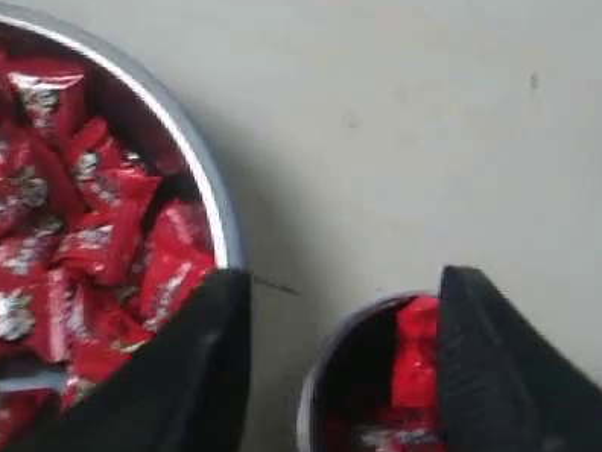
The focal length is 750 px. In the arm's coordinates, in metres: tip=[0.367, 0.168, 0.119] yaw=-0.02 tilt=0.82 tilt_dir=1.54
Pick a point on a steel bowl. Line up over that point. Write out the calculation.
Steel bowl: at (136, 105)
Going straight down, the gripper lands at: (335, 378)
Gap right in the image ≈ -0.071 m
Gap up in the image ≈ 0.096 m
Image right, in the arm's axes = (cos(yaw), sin(yaw)) = (cos(-0.02), sin(-0.02)) = (1.000, -0.020)
Image up, in the arm's axes = (-sin(yaw), cos(yaw)) = (0.020, 1.000)
Move = gap right · image right + gap up · image up = -0.071 · (1.000, -0.020) + 0.096 · (0.020, 1.000) = (-0.069, 0.097) m
New position = tip + move = (0.367, 0.168) + (-0.069, 0.097) = (0.298, 0.265) m
Length of the move = √((-0.069)² + 0.097²) = 0.119 m
Lined up to begin with (within 0.02 m)? 0.119 ≥ 0.02, so no
